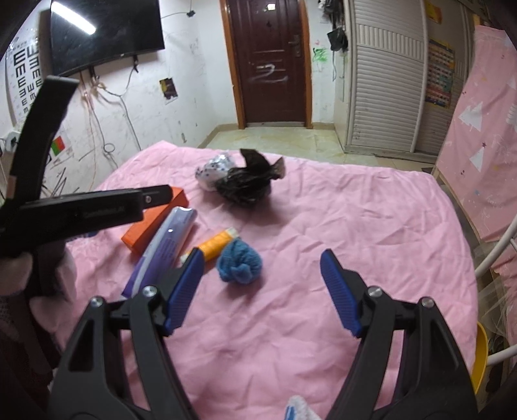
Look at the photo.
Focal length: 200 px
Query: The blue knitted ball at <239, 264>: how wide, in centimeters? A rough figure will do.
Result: 3 centimeters
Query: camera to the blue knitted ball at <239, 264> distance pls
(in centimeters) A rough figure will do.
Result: 14 centimeters
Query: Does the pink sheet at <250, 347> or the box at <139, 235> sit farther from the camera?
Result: the box
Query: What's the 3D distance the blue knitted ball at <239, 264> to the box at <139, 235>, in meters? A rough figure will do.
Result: 0.11 meters
